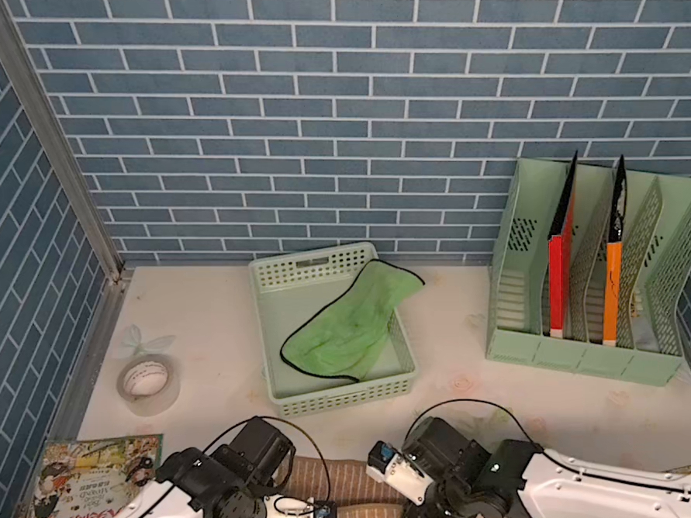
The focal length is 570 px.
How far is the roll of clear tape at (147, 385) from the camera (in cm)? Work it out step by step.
Edges: (115, 385), (179, 385)
Physical size ≈ 11.6 cm
Size in the image = 179 - 115 = 64 px
Depth = focal length * physical size / size in the image = 570 * 11.6 / 64 = 103.3 cm
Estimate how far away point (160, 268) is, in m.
1.263
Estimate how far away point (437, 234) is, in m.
1.216
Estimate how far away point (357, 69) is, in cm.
93.2
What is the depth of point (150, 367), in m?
1.028
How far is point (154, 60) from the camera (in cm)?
92.2
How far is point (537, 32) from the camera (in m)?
0.887
